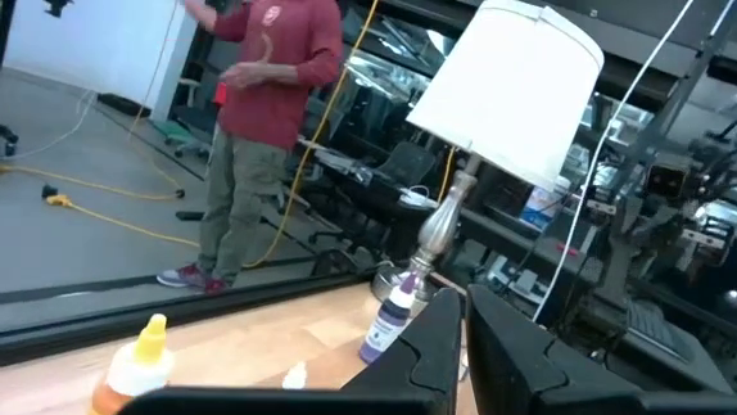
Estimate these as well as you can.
The gripper-frame move from the fingertips to the blue bottle is 4 cm to the left, 21 cm down and 33 cm forward.
